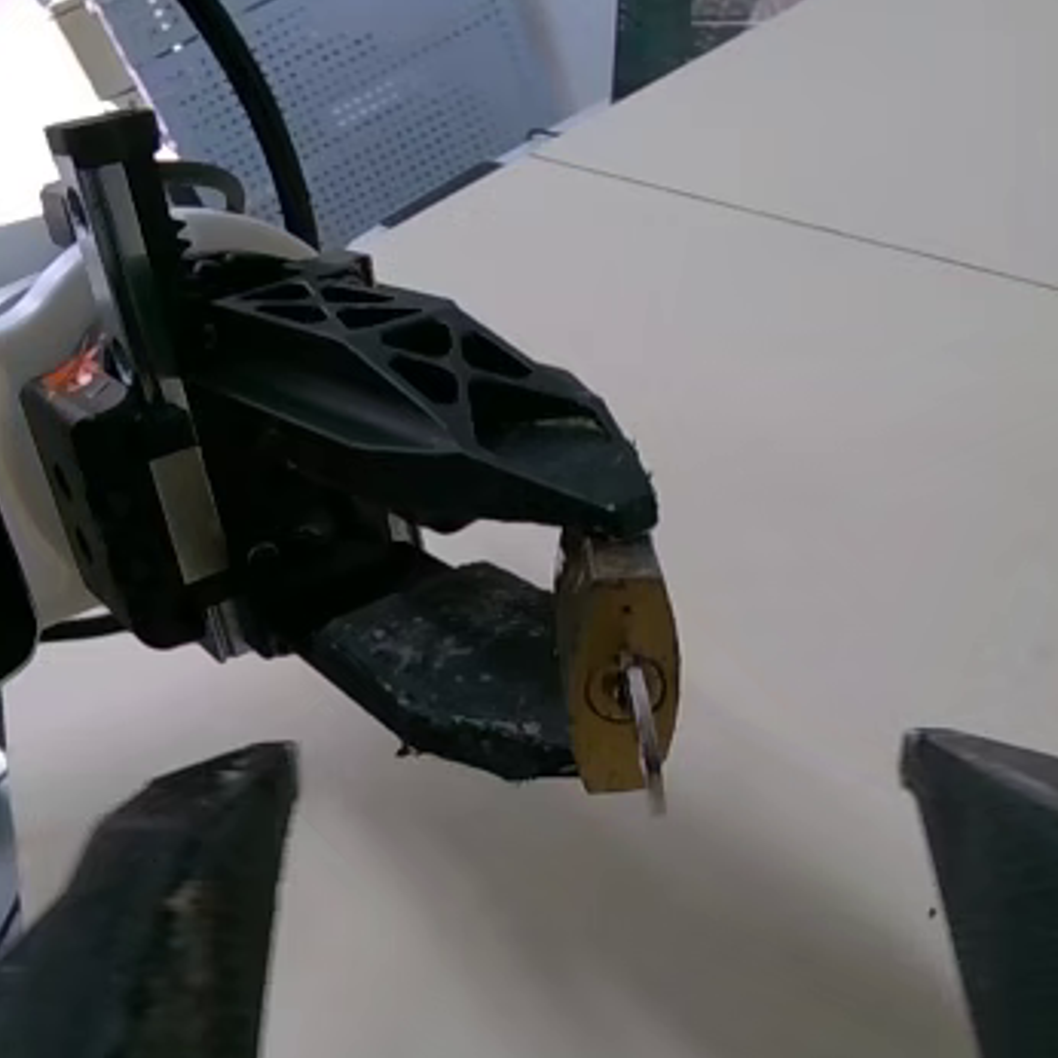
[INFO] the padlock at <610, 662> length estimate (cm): 2.6
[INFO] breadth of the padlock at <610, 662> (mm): 11
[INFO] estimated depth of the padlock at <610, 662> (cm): 11.9
